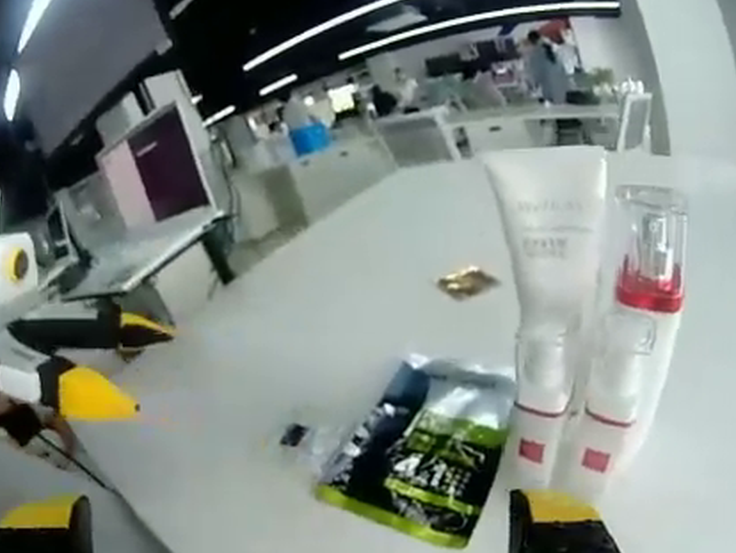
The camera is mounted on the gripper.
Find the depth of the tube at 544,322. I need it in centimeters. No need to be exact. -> Around 16 centimeters.
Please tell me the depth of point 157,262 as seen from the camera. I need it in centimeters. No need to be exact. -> Around 54 centimeters.
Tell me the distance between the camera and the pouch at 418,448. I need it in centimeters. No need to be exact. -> Around 25 centimeters.
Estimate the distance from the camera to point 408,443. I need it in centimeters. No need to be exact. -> Around 25 centimeters.
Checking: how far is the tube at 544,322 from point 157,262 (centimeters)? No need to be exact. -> Around 56 centimeters.
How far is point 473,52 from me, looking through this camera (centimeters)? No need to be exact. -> Around 402 centimeters.
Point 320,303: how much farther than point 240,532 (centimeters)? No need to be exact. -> Around 30 centimeters.
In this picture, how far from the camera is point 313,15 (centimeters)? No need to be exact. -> Around 368 centimeters.
